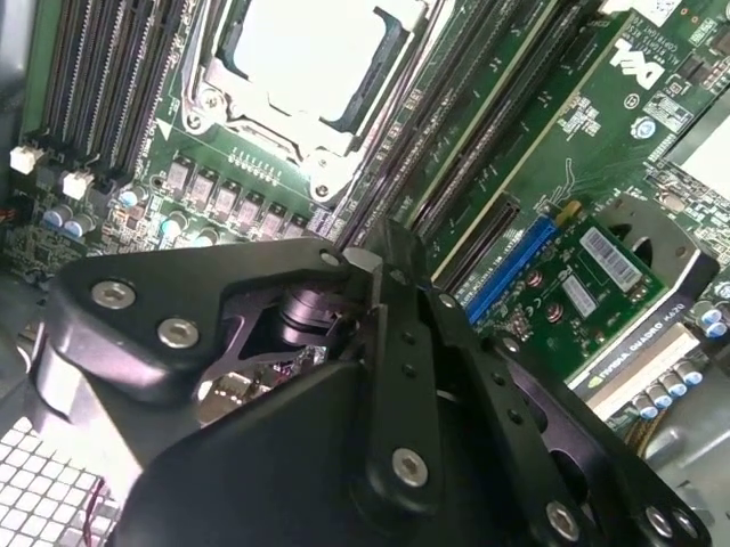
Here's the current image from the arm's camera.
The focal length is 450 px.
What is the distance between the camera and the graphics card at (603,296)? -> about 5.4 inches
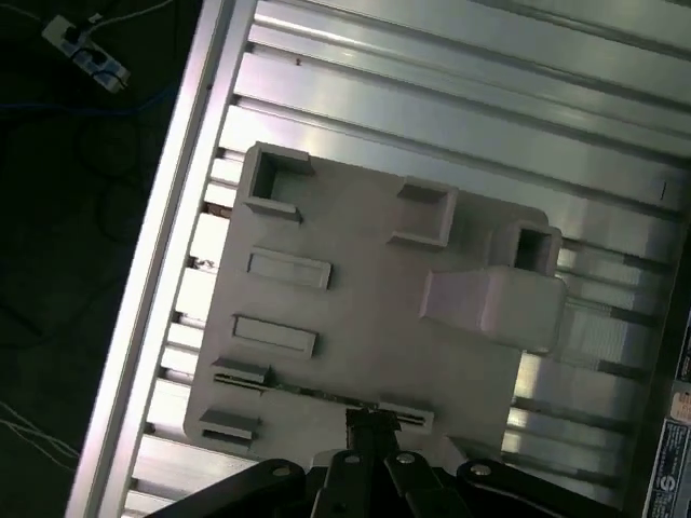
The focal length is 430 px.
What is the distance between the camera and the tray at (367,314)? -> about 11.5 inches
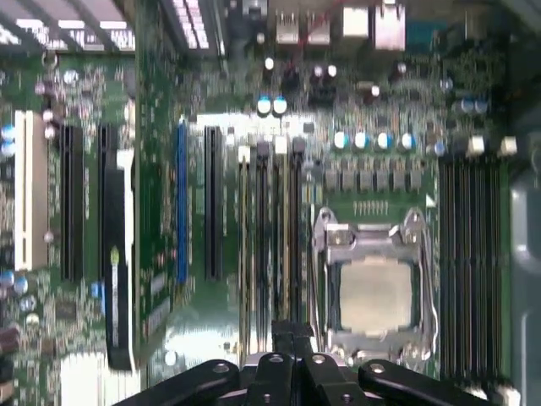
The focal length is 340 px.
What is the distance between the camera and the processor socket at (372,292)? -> about 7.8 inches
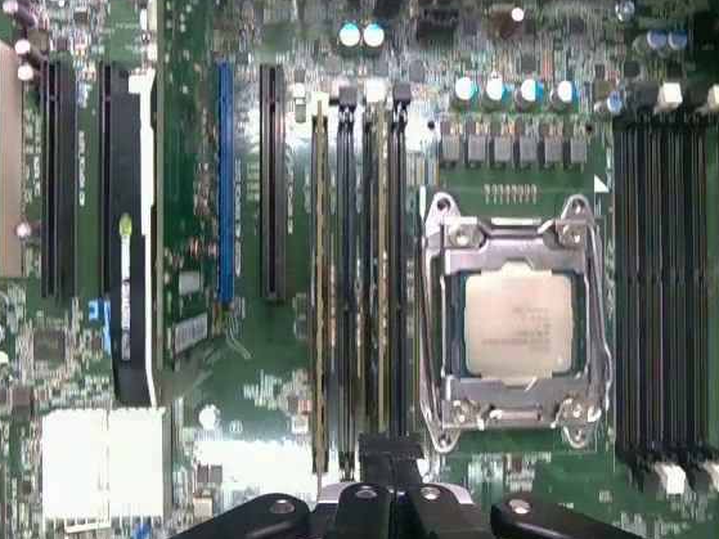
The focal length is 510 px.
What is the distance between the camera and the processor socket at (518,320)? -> about 7.9 inches
